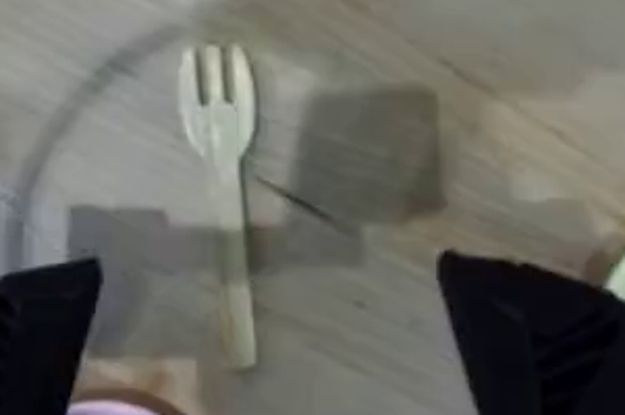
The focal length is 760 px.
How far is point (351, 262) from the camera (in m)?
0.27
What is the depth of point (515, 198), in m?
0.26
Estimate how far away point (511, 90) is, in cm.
25.6
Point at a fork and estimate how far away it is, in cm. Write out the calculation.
Position in the image: (219, 98)
Opposite edges: (212, 44), (241, 368)
Apparent span = sqrt((241 - 212)^2 + (368 - 44)^2) = 325 px
Real span: about 11.4 cm
Depth = focal length * real span / apparent span = 760 * 11.4 / 325 = 26.7 cm
